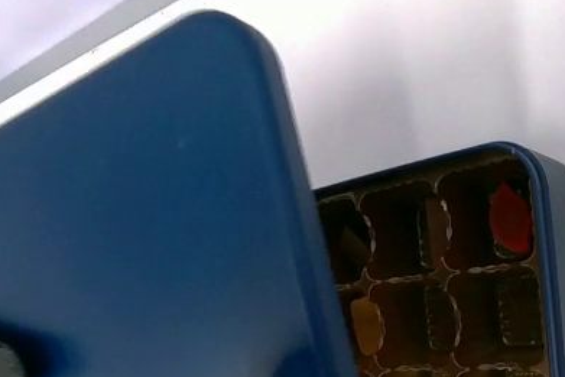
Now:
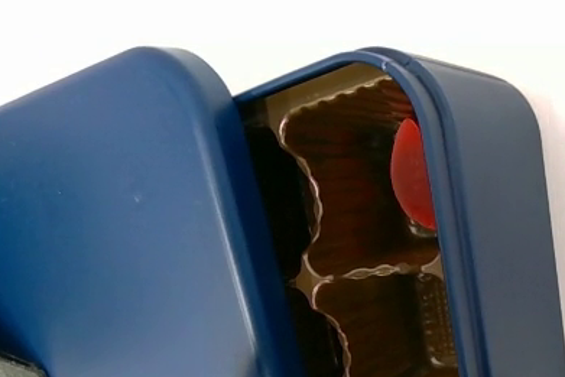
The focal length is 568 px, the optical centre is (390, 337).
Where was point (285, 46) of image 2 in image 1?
[386, 156]
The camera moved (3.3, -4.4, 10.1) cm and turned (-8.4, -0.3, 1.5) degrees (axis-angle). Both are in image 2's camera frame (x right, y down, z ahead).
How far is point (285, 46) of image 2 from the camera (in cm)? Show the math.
In image 1: (386, 156)
Lens distortion: small
Without the rotation = (386, 156) rotated by (8.4, 0.3, -1.5) degrees = (383, 59)
Disparity in x = 383 − 285 = 98 px
Pixels from centre = 383 − 390 = -7 px
Depth = (focal length × move right − pixels from centre × move ahead) / disparity = (568 × 3.3 − (-7) × 10.1) / 98 = (1874.4 − (-70.7)) / 98 = 1945.1 / 98 = 19.8 cm
